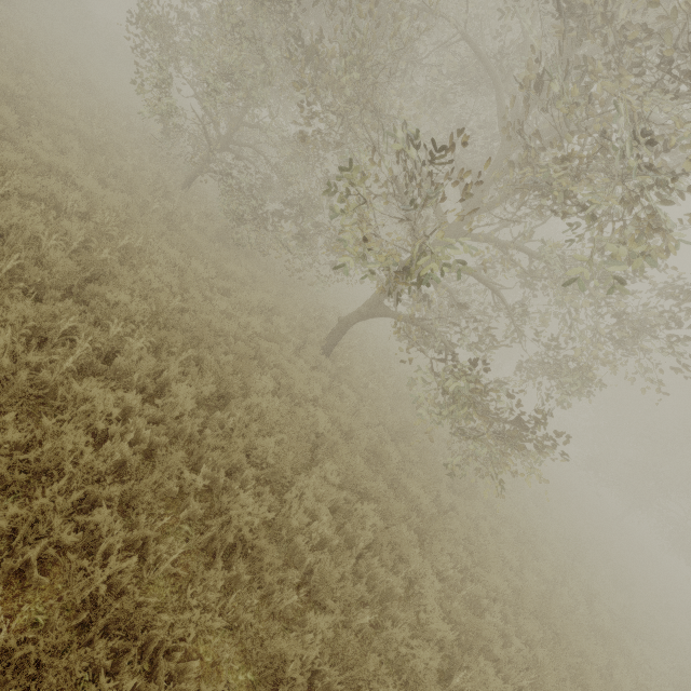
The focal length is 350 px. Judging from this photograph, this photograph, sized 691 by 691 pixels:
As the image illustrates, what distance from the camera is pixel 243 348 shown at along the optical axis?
734cm

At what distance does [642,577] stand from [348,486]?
69.9 feet

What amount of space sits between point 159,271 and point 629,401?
113 feet

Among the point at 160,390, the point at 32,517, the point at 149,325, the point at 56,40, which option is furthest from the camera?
the point at 56,40

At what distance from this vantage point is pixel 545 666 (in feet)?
20.0

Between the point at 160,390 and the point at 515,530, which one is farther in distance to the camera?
the point at 515,530

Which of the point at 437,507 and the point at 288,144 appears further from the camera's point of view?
the point at 288,144

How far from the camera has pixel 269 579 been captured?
3.93 m

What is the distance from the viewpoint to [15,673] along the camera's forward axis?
97.0 inches

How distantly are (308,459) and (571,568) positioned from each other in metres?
10.2

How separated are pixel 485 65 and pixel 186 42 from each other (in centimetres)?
906

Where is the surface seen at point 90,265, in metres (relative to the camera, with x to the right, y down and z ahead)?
(-4.54, -1.43, 6.14)

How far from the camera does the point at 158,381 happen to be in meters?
5.32

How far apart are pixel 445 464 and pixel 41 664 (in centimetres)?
769

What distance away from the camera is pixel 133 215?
862 centimetres

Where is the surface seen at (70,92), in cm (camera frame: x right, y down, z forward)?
(-1035, -954, 1302)

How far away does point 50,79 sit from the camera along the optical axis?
39.1 feet

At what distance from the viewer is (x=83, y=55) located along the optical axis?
1920cm

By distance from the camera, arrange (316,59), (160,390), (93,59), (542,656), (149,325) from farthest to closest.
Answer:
1. (93,59)
2. (316,59)
3. (542,656)
4. (149,325)
5. (160,390)

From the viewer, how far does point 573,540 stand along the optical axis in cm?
1445

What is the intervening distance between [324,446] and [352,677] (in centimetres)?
335

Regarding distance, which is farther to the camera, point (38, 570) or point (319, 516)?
point (319, 516)

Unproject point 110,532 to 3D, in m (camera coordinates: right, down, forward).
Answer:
(-2.27, 1.81, 3.34)
